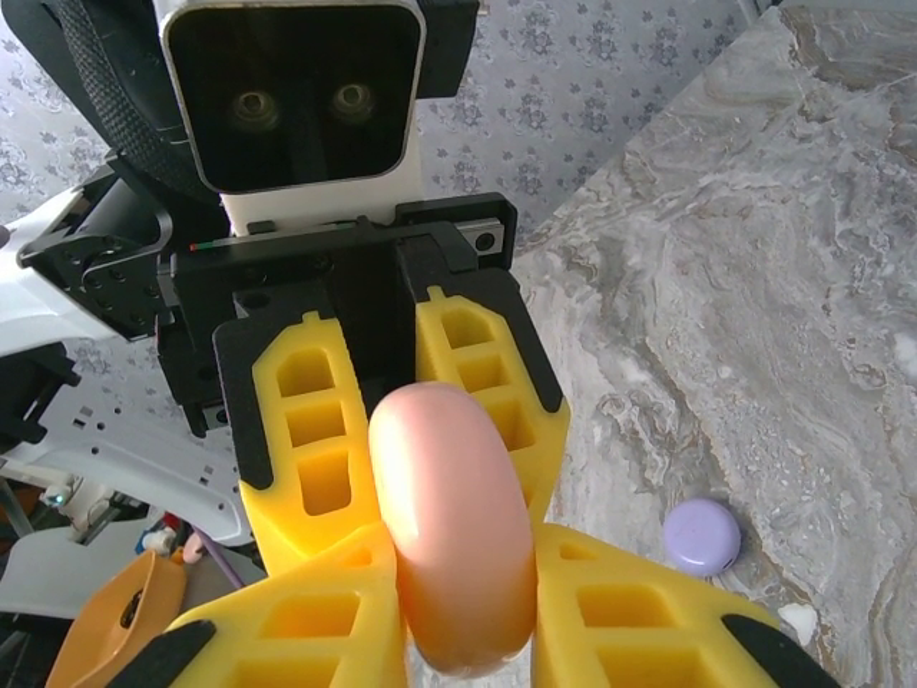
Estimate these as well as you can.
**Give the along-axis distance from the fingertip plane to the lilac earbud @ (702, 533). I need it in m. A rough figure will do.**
Approximately 0.20 m.

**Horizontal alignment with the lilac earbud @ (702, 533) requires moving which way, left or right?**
From what I can see, right.

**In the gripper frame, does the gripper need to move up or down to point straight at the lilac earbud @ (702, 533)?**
Go down.

